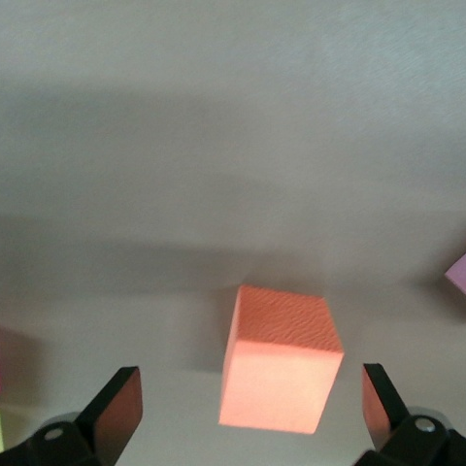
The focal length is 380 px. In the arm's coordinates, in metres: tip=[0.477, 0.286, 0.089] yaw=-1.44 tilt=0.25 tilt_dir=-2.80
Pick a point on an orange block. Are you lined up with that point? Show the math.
Orange block: pixel (284, 353)
Spot straight below the gripper: (251, 274)
Gap right in the image: about 0.018 m
Gap up in the image: about -0.019 m
Image right, in the arm's axes = (cos(yaw), sin(yaw)) = (cos(-1.44), sin(-1.44)) = (0.130, -0.991)
Image up, in the arm's axes = (-sin(yaw), cos(yaw)) = (0.991, 0.130)
Move = gap right * image right + gap up * image up = 0.018 * (0.130, -0.991) + (-0.019) * (0.991, 0.130) = (-0.016, -0.020) m
Goal = tip + move = (0.477, 0.286) + (-0.016, -0.020) = (0.461, 0.266) m
Distance to move = sqrt((-0.016)^2 + (-0.020)^2) = 0.026 m
Lined up (within 0.02 m)? 0.026 >= 0.02, so no
